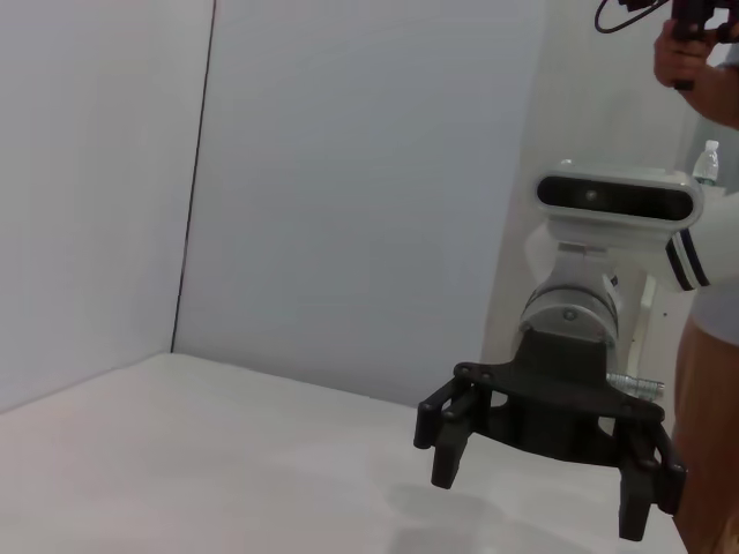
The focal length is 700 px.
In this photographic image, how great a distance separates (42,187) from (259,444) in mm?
294

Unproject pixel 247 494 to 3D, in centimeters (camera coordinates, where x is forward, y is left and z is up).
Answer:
(54.5, 8.8, -16.5)

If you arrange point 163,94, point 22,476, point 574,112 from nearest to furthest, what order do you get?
point 22,476, point 163,94, point 574,112

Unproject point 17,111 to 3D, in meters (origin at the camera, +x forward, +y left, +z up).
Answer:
(0.562, 0.272, 0.134)

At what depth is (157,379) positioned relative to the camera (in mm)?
778

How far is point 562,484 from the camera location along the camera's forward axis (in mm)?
669

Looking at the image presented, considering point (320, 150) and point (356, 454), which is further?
point (320, 150)

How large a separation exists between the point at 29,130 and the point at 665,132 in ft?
4.75

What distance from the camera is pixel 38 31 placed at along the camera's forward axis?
0.57 meters

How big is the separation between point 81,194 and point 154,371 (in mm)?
234

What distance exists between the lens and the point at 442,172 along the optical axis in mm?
833

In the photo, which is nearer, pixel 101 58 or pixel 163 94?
pixel 101 58

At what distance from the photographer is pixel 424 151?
833 millimetres

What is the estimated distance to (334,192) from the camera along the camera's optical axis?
2.794 ft

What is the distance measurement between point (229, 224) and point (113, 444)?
35.1cm

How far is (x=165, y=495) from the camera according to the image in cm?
52.3

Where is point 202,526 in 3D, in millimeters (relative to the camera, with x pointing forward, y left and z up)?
(487, 109, -170)

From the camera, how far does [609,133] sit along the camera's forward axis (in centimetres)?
164.3

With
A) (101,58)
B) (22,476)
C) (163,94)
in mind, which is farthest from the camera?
(163,94)

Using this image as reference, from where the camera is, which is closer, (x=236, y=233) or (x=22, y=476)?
(x=22, y=476)

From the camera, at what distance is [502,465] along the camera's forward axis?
69.2 cm

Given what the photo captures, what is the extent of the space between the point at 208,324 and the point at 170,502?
15.49 inches

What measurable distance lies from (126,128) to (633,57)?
129.2cm
